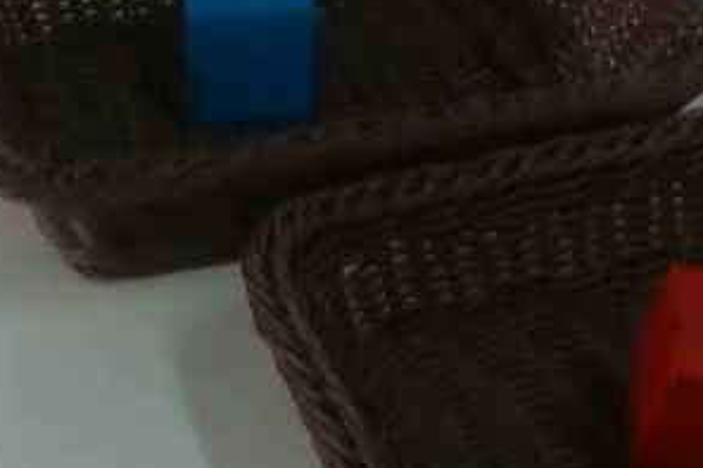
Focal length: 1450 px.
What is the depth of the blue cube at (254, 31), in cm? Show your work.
Actual size ≈ 4.9 cm
Edges: (187, 35), (315, 29)
Size in pixels = sqrt((315 - 187)^2 + (35 - 29)^2) = 128 px
Depth = focal length * actual size / size in pixels = 1450 * 4.9 / 128 = 55.5 cm
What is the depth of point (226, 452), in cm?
50.7
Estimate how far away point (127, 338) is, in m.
0.546
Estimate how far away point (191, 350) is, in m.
0.540
